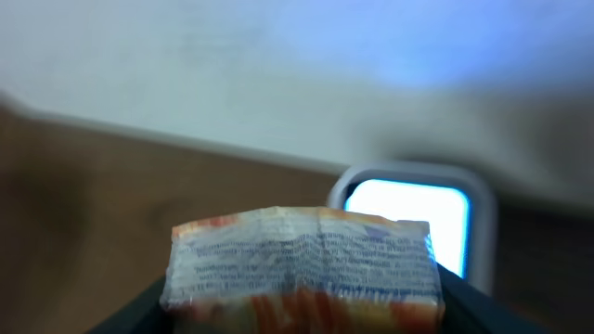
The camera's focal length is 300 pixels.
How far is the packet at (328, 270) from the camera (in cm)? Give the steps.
Real span ≈ 6.0 cm
Opposite edges: (167, 270), (436, 270)
Span in the image = 436 − 167 = 269 px
Depth = focal length × real span ÷ span in the image = 300 × 6.0 ÷ 269 = 6.7 cm
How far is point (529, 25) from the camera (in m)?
0.130
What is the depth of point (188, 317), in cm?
6.2
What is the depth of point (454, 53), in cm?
15.3
